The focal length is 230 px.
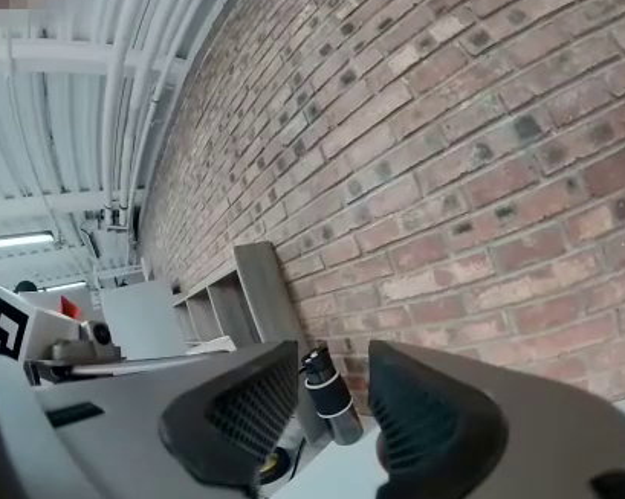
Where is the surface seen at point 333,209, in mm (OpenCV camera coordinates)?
(49, -92, 531)

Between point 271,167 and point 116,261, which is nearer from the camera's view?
point 271,167

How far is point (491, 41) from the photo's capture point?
9.20 inches

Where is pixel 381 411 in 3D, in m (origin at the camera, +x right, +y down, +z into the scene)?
(0.029, 0.073, 0.090)

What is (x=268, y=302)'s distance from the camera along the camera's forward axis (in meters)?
0.64

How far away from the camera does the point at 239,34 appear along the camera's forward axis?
2.313 feet

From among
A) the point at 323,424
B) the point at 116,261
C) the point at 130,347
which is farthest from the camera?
the point at 116,261

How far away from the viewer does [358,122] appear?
1.458ft

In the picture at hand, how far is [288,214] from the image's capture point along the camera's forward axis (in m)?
0.65

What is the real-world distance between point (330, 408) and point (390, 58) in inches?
30.72

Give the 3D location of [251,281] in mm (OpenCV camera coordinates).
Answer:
(-166, 88, 623)

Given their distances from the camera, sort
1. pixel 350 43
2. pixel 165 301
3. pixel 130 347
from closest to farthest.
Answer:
pixel 350 43 → pixel 130 347 → pixel 165 301

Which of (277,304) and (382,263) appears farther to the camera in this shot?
(277,304)

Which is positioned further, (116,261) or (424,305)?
(116,261)

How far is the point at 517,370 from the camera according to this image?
306mm

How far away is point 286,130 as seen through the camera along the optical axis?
0.60 metres

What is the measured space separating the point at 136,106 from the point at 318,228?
1.53 metres

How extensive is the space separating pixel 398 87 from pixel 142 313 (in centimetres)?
179.7

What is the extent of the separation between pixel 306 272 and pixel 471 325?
416 mm

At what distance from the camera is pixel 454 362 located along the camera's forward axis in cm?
7.0

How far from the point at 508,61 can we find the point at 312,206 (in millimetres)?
507

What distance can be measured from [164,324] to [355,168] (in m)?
1.61

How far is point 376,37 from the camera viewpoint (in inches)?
14.52
